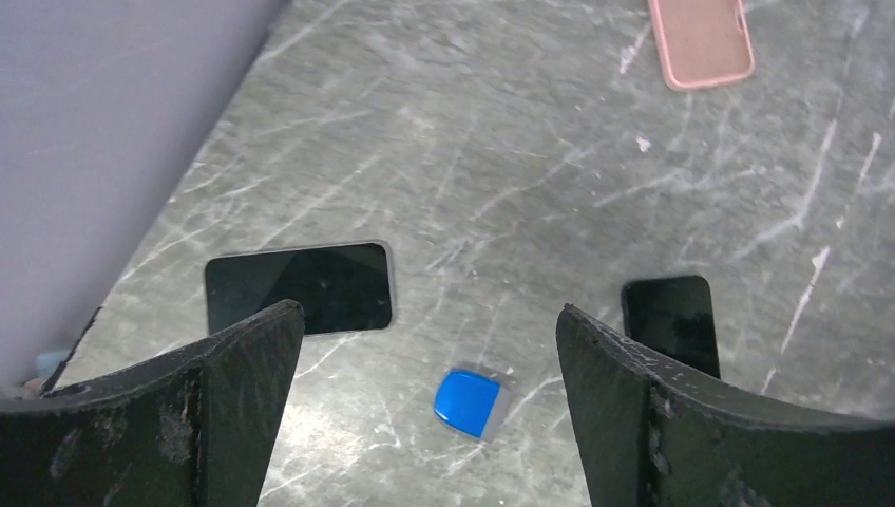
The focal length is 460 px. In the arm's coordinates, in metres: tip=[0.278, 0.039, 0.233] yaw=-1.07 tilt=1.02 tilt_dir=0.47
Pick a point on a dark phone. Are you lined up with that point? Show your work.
Dark phone: pixel (330, 277)
Going straight down, the gripper lands at: (423, 314)
Error right in the image ≈ -0.075 m
Error up in the image ≈ 0.029 m
Image right, in the arm's axes = (cos(yaw), sin(yaw)) = (cos(-1.07), sin(-1.07)) = (0.480, -0.877)
Image up, in the arm's axes = (-sin(yaw), cos(yaw)) = (0.877, 0.480)
Move = error right × image right + error up × image up = -0.075 × (0.480, -0.877) + 0.029 × (0.877, 0.480) = (-0.011, 0.080) m
New position = tip + move = (0.278, 0.039) + (-0.011, 0.080) = (0.267, 0.119) m
Length of the move = √((-0.011)² + 0.080²) = 0.081 m
Lined up (within 0.02 m)? 0.081 ≥ 0.02, so no
